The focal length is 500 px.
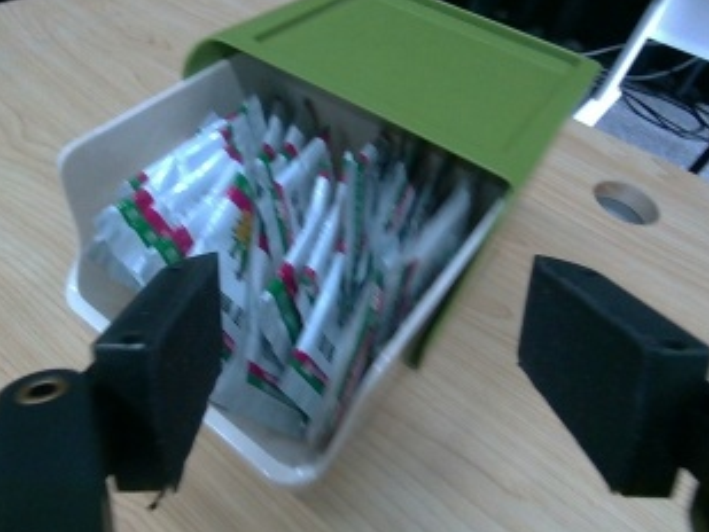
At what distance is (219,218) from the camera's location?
18.4 centimetres

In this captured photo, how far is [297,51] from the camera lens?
213 mm

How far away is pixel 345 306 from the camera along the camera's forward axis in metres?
0.183

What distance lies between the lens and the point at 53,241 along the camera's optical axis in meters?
0.280

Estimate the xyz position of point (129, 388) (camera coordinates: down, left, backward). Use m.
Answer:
(0.017, 0.031, -0.067)

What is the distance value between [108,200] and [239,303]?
0.071 metres

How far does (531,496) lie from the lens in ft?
0.774

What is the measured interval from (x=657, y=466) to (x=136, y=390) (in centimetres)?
7.5

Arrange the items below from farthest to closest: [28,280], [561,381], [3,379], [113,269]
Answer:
1. [28,280]
2. [3,379]
3. [113,269]
4. [561,381]

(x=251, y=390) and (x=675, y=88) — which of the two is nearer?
(x=251, y=390)

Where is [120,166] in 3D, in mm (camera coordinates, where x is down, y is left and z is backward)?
(-39, 92, -191)

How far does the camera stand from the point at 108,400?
6.7cm

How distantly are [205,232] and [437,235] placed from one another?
0.281 ft

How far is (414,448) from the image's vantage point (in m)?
0.241

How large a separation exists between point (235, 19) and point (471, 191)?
0.409 meters

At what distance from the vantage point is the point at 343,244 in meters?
0.190

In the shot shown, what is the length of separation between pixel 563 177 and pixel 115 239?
349mm

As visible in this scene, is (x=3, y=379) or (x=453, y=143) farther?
(x=3, y=379)

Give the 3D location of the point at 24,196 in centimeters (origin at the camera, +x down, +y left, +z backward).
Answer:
(-4.4, 20.9, -30.0)

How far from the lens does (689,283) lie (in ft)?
1.152

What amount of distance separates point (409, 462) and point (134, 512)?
12.3 centimetres

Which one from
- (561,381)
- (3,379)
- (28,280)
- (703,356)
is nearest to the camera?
(703,356)

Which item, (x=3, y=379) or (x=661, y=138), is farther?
(x=661, y=138)
